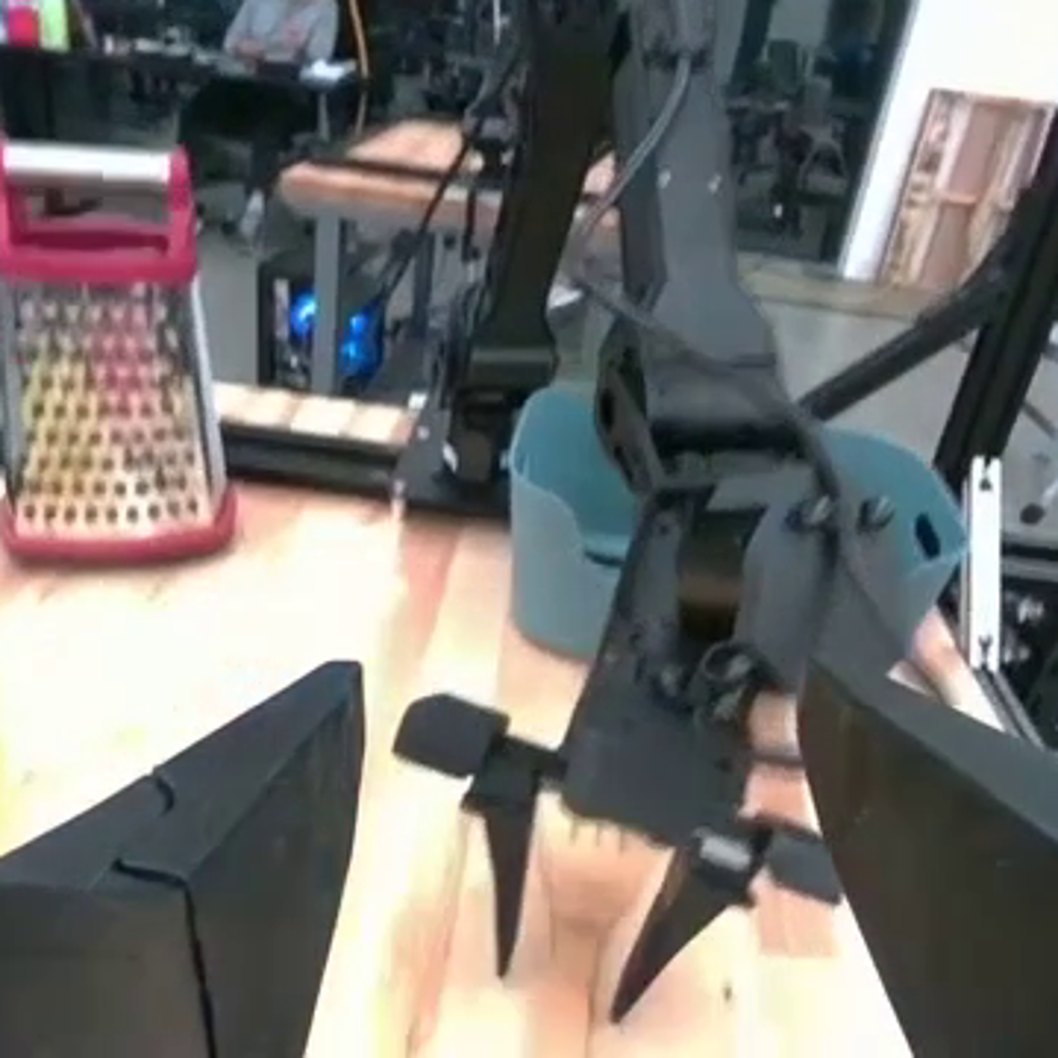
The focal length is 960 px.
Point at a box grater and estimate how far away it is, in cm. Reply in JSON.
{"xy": [121, 498], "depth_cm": 62.2}
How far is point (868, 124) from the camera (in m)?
4.588
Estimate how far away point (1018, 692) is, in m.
0.791
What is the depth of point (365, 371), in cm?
245.1
